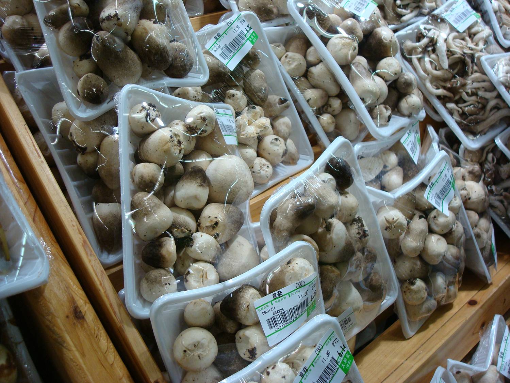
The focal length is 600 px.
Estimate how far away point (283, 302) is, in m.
0.54
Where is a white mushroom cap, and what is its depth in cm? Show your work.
Position in the image: (157, 284)
Edges: (140, 291), (174, 277)
Apparent size = sqrt((174 - 140)^2 + (291 - 277)^2) = 37 px
Physical size: about 3.3 cm
Depth = focal length * physical size / apparent size = 600 * 3.3 / 37 = 53.5 cm
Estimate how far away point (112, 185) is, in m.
0.60
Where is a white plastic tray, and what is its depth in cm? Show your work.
Position in the image: (130, 191)
Edges: (143, 317), (153, 91)
Apparent size = sqrt((153 - 143)^2 + (317 - 91)^2) = 226 px
Physical size: about 20.9 cm
Depth = focal length * physical size / apparent size = 600 * 20.9 / 226 = 55.5 cm
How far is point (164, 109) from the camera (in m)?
0.59
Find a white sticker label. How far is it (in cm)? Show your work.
Position in the image: (286, 309)
Edges: (263, 332), (316, 279)
Apparent size = sqrt((316 - 263)^2 + (332 - 279)^2) = 75 px
Physical size: about 6.7 cm
Depth = focal length * physical size / apparent size = 600 * 6.7 / 75 = 53.6 cm
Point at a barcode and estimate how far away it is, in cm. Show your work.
Position in the image: (287, 315)
Edges: (267, 325), (307, 303)
Apparent size = sqrt((307 - 267)^2 + (325 - 303)^2) = 46 px
Physical size: about 4.1 cm
Depth = focal length * physical size / apparent size = 600 * 4.1 / 46 = 53.5 cm
